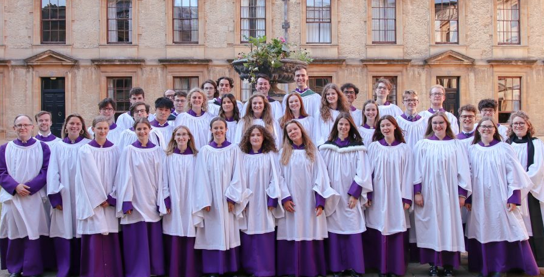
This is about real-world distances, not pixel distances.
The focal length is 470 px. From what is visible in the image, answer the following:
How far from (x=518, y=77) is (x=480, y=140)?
58.8 ft

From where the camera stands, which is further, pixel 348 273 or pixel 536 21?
pixel 536 21

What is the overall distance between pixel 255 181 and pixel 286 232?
2.29 ft

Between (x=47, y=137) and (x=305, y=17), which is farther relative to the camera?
(x=305, y=17)

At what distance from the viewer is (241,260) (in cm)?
556

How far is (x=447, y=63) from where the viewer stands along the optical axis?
20.5m

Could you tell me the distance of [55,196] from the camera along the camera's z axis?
5506 mm

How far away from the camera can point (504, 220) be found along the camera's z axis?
17.3 feet

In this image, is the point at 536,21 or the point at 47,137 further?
the point at 536,21

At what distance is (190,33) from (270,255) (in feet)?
53.9

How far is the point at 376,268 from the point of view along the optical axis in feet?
18.3

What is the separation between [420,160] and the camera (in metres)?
5.53

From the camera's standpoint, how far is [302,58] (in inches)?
355

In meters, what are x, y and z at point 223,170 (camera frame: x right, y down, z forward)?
(-0.55, 0.36, 5.43)

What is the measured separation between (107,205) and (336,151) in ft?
8.80

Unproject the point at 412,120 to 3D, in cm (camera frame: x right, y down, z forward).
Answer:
(213, -27, 716)

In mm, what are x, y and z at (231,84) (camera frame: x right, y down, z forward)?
(-645, -847, 7534)

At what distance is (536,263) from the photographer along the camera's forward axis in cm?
556

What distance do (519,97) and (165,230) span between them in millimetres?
20233

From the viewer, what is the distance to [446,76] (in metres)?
20.7

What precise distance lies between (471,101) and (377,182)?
56.0 ft
